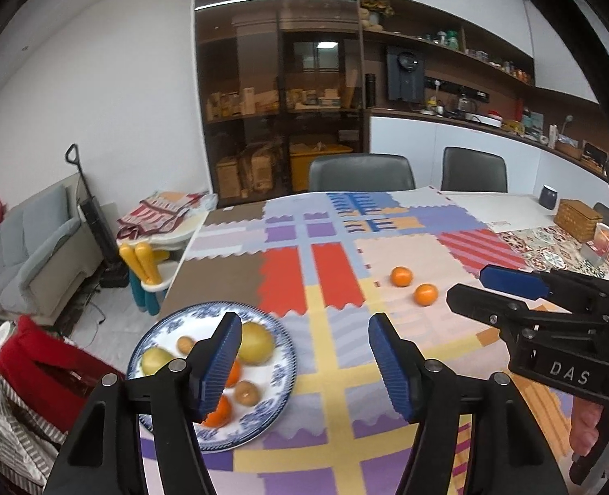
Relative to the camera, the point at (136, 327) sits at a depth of 47.3 inches.
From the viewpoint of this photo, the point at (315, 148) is 51.7 inches away.
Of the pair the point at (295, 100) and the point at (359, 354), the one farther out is the point at (295, 100).
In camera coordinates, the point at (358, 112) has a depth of 45.8 inches.
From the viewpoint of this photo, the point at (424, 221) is 22.3 inches away.
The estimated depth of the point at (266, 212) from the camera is 25.6 inches.
